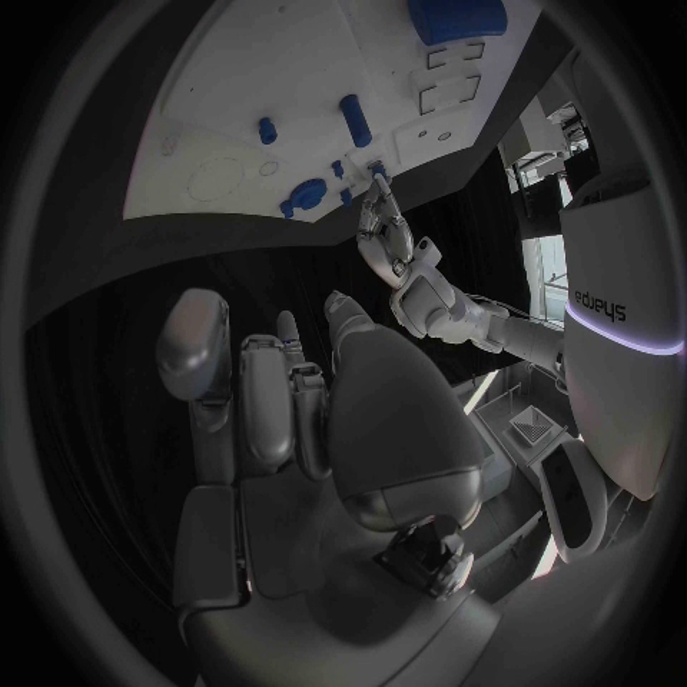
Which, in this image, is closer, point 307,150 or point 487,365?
point 307,150

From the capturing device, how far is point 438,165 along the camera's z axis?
1.075 ft

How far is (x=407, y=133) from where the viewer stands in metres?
0.187

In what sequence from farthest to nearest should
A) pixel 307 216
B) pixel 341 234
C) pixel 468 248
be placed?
pixel 468 248
pixel 341 234
pixel 307 216

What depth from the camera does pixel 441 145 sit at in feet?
0.755

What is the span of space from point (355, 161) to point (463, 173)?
1.401 ft

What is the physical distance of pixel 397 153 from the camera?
0.242 m

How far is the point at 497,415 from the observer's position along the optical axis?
227.7 cm

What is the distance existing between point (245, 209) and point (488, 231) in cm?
163.6

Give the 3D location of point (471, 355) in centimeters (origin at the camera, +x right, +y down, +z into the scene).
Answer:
(102.9, 8.4, 127.5)

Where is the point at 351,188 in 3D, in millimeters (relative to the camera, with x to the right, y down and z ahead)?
(25, -243, 330)

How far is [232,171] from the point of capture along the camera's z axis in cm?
15.2

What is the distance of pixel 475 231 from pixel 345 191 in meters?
1.400

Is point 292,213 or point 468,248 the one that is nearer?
point 292,213

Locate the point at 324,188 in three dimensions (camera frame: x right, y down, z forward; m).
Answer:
(-0.023, -0.195, 0.265)

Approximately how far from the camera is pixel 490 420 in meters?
2.269

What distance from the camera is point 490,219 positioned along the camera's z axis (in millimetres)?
1075

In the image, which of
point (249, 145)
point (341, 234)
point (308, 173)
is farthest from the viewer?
point (341, 234)

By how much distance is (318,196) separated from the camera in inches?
10.65

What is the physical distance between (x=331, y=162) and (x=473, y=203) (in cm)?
149.6

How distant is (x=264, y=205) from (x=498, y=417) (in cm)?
343.9

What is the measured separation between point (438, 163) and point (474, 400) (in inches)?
76.73

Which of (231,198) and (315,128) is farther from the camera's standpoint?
(231,198)
